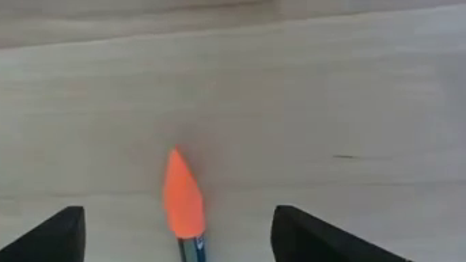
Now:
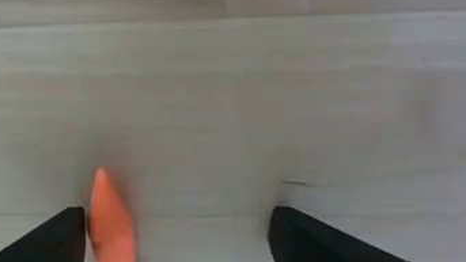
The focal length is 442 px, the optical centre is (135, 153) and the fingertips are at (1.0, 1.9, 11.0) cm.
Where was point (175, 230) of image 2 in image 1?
[241, 200]
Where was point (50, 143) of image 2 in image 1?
[138, 131]
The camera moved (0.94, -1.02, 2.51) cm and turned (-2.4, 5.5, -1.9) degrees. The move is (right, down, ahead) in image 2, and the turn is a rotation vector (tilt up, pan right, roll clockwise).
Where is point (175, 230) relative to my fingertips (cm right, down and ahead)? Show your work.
Same point in image 1: (241, 200)
Lens distortion: small
With the camera's turn undone = (241, 200) rotated by (2.4, -5.5, 1.9) degrees = (195, 183)
Disparity in y = 183 - 230 = -47 px
Pixels from centre = 183 - 153 = 30 px
Depth = (focal length · move down - pixels from centre · move ahead) / disparity = (442 · (-1.02) - 30 · 2.51) / (-47) = (-450.84 - 75.3) / (-47) = -526.14 / (-47) = 11.2 cm
Right of the camera = (x - centre x) · depth / focal length = (175 - 135) · 11.2 / 442 = 1.0 cm
Down from the camera = (y - centre y) · depth / focal length = (230 - 153) · 11.2 / 442 = 2.0 cm
From the fingertips = (right, down, depth) - fingertips = (1.0, 2.0, 11.2) - (1.0, 1.9, 11.0) = (0.0, 0.1, 0.2) cm
Is that point where the fingertips would close? yes
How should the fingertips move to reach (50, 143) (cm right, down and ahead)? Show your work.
Same point in image 1: (138, 131)
Lens distortion: small
With the camera's turn undone = (138, 131) rotated by (2.4, -5.5, 1.9) degrees = (96, 112)
Disparity in x = 96 - 50 = 46 px
Pixels from centre = 96 - 135 = -39 px
Depth = (focal length · move right - pixels from centre · move ahead) / disparity = (442 · 0.94 - (-39) · 2.51) / 46 = (415.48 - (-97.89)) / 46 = 513.37 / 46 = 11.2 cm
Right of the camera = (x - centre x) · depth / focal length = (50 - 135) · 11.2 / 442 = -2.2 cm
Down from the camera = (y - centre y) · depth / focal length = (143 - 153) · 11.2 / 442 = -0.3 cm
From the fingertips = (right, down, depth) - fingertips = (-2.2, -0.3, 11.2) - (1.0, 1.9, 11.0) = (-3.2, -2.2, 0.2) cm
Is that point where the fingertips would close? no
